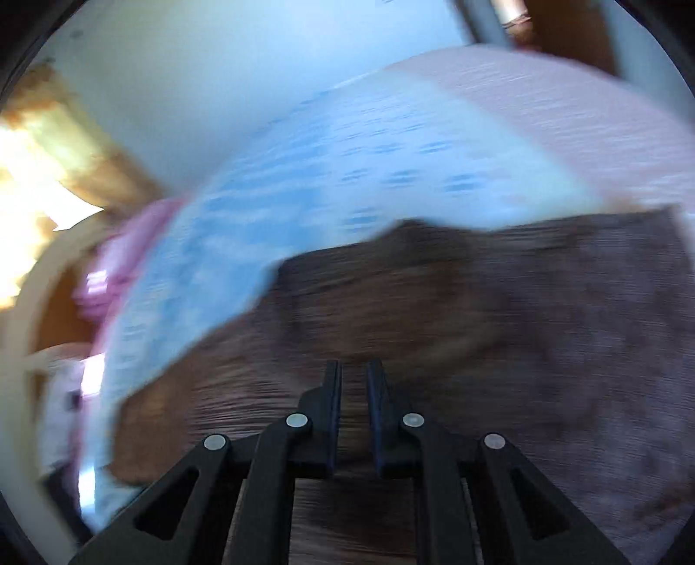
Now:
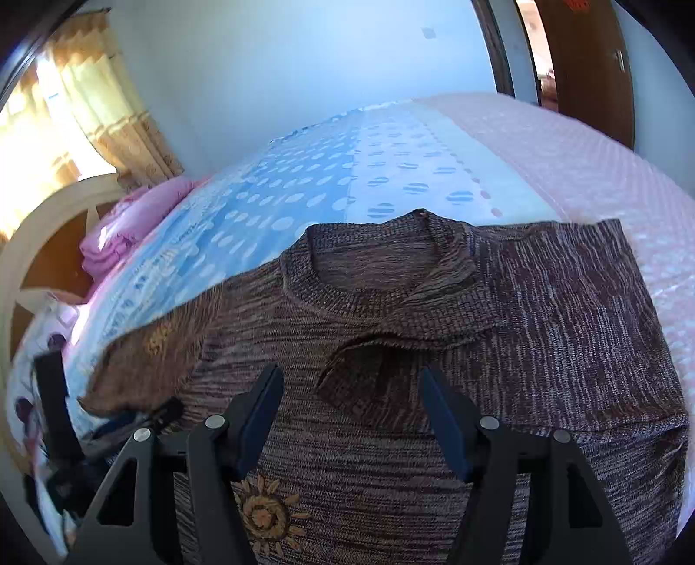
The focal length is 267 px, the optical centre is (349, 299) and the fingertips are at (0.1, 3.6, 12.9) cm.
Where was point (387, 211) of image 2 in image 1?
[370, 219]
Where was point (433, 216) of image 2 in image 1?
[427, 228]
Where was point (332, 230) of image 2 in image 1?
[306, 264]
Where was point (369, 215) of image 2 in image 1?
[349, 230]
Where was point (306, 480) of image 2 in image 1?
out of view
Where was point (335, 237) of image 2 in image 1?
[311, 275]
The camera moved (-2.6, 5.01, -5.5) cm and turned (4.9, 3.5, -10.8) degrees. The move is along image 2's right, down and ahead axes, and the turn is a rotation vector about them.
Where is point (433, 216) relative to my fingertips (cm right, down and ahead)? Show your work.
In image 1: (427, 228)
Lens distortion: too large to triangulate
Depth by eye ≈ 21.4 cm
Right of the camera ≈ 7.2 cm
Down from the camera ≈ -7.1 cm
Offset = (right, down, depth) − fingertips = (7.2, -7.1, 21.4) − (0.1, 3.6, 12.9) = (7.1, -10.7, 8.5) cm
Would the fingertips close on that exact spot? no
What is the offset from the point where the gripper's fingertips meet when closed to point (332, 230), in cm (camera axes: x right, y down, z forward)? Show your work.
In image 1: (306, 264)
Lens distortion: small
Without the rotation = (306, 264) rotated by (-4.9, -3.5, 10.8) degrees = (295, 278)
Parallax in y = 278 − 230 = 48 px
Pixels from centre = 278 − 299 = -21 px
Depth = (focal length × move down − pixels from centre × move ahead) ÷ parallax = (267 × 5.01 − (-21) × (-5.5)) ÷ 48 = (1337.67 − 115.5) ÷ 48 = 1222.17 ÷ 48 = 25.5 cm
Right of the camera ≈ -1.7 cm
Down from the camera ≈ -6.7 cm
Offset = (right, down, depth) − fingertips = (-1.7, -6.7, 25.5) − (0.1, 3.6, 12.9) = (-1.8, -10.3, 12.6) cm
Would the fingertips close on that exact spot? no
